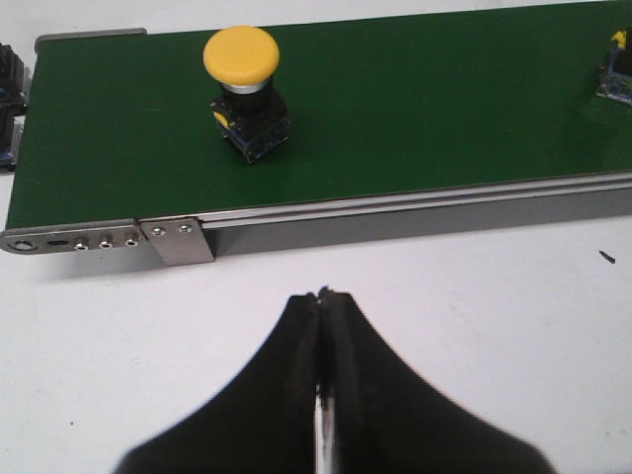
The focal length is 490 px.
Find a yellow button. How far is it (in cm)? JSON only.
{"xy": [240, 53], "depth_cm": 25.0}
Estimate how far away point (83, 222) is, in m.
0.285
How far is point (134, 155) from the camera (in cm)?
30.8
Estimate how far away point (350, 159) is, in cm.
31.0
